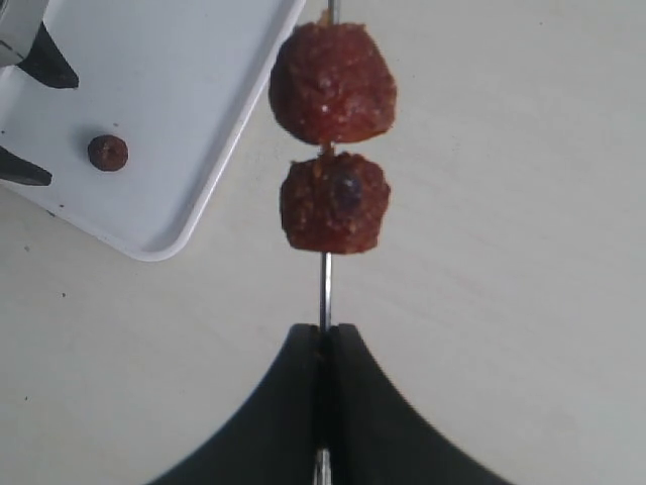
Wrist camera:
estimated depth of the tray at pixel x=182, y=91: 13.9in
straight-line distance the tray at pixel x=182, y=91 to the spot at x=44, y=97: 4.3in
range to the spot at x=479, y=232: 12.1in
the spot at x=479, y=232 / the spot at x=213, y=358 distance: 7.6in
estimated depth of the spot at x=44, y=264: 14.5in
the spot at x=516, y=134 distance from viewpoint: 12.1in
